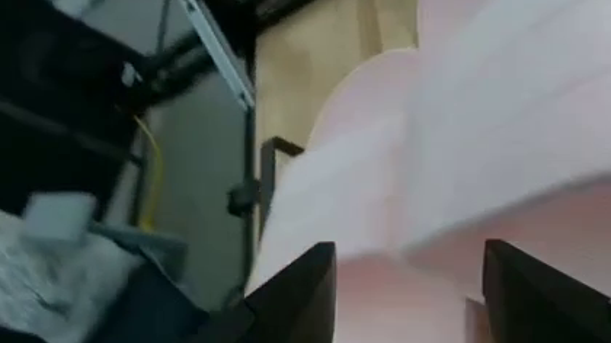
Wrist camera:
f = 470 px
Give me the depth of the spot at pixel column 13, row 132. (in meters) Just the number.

2.227

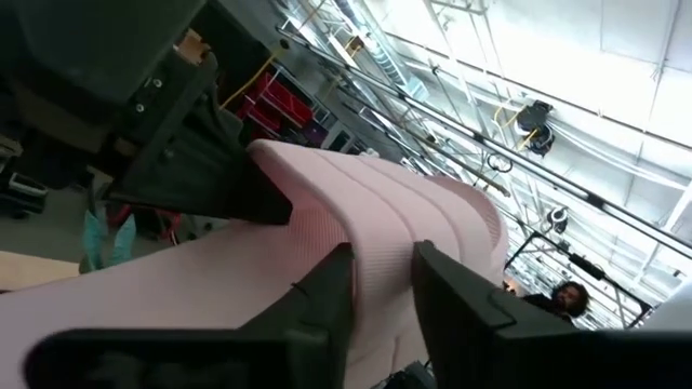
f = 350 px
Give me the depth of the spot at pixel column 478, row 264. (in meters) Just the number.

0.132

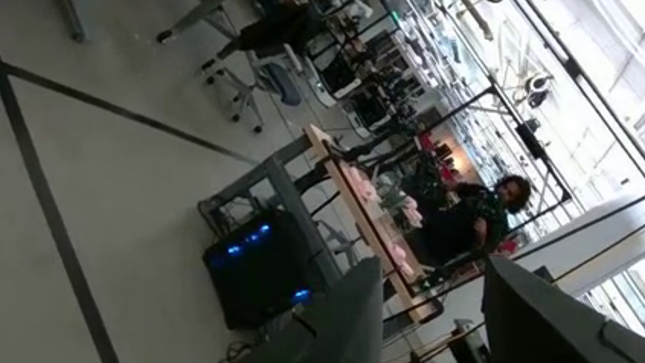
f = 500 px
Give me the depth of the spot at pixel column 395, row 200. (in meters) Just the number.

2.942

